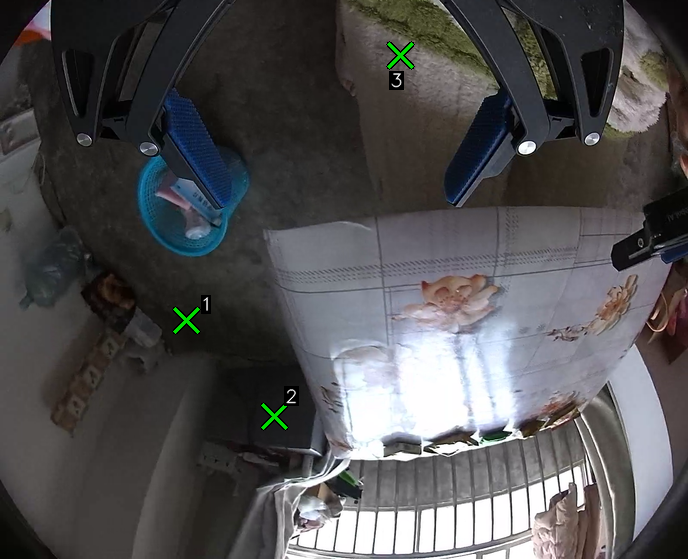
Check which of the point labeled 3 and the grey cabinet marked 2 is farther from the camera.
I think the grey cabinet marked 2.
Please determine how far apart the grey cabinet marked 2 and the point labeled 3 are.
It's about 112 cm.
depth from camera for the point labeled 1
Roughly 106 cm.
